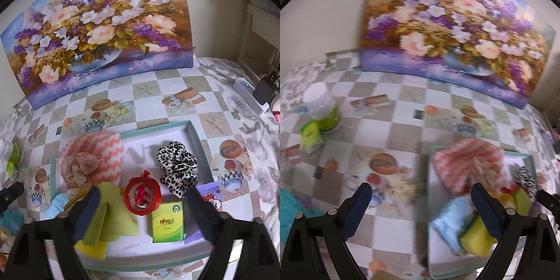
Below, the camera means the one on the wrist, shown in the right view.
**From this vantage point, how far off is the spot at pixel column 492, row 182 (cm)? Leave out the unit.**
17

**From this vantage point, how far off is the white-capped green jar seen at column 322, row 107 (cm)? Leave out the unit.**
18

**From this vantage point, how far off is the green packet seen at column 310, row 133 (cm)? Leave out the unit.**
20

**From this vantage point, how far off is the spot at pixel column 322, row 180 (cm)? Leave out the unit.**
19

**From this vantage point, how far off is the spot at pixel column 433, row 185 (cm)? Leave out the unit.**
22

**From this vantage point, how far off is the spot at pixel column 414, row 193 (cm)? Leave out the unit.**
21

